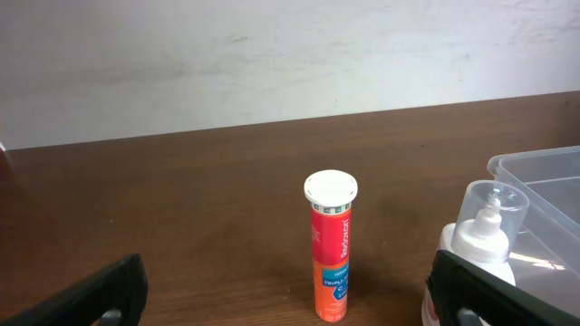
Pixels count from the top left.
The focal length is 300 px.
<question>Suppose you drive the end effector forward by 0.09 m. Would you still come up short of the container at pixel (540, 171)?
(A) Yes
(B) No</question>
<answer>A</answer>
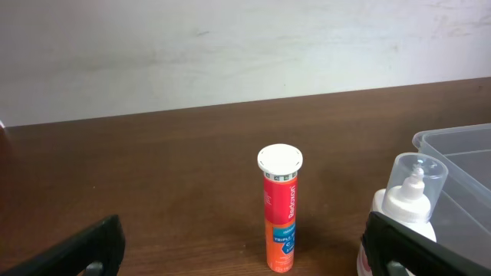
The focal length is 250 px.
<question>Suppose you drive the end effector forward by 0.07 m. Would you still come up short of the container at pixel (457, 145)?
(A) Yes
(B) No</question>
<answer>A</answer>
